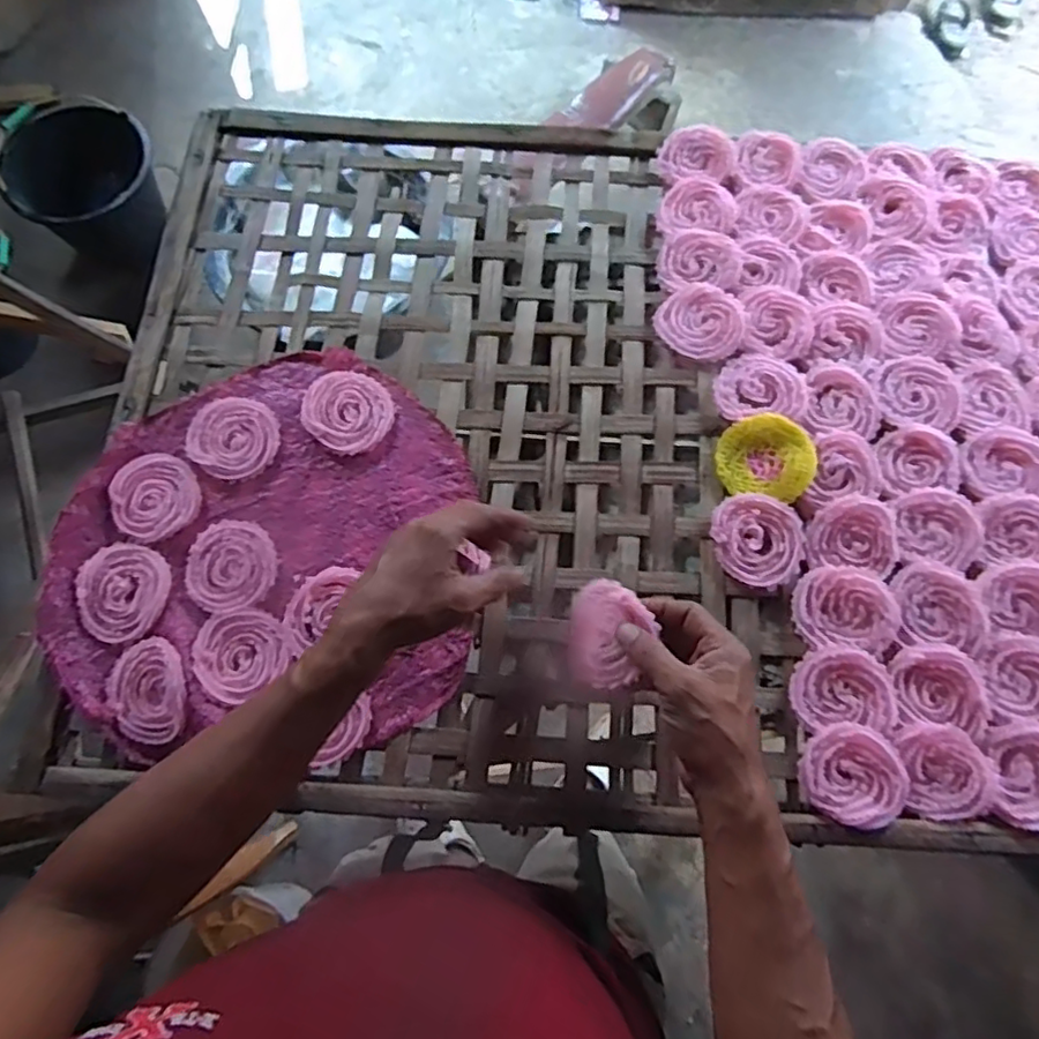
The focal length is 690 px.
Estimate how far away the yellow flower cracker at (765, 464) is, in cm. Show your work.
Edges: (713, 458), (818, 458)
Real span ≈ 8.7 cm
Span in pixels = 818 − 713 = 105 px
Depth = focal length × real span / span in pixels = 690 × 8.7 / 105 = 57.2 cm
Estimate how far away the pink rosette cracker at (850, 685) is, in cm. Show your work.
Edges: (788, 691), (894, 691)
Real span ≈ 8.1 cm
Span in pixels = 894 − 788 = 106 px
Depth = focal length × real span / span in pixels = 690 × 8.1 / 106 = 52.7 cm
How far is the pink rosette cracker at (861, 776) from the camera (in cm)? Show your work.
Edges: (799, 778), (909, 778)
Real span ≈ 8.0 cm
Span in pixels = 909 − 799 = 110 px
Depth = focal length × real span / span in pixels = 690 × 8.0 / 110 = 50.2 cm
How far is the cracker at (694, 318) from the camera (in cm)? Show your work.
Edges: (653, 324), (747, 324)
Real span ≈ 8.5 cm
Span in pixels = 747 − 653 = 94 px
Depth = focal length × real span / span in pixels = 690 × 8.5 / 94 = 62.4 cm
